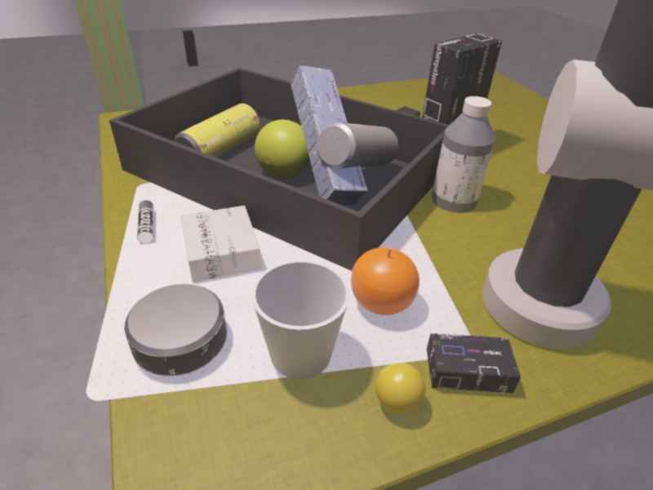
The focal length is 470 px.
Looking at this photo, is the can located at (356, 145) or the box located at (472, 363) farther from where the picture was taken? The can.
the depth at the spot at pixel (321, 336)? Around 36.6 cm.
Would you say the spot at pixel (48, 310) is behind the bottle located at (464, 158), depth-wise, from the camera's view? Yes.
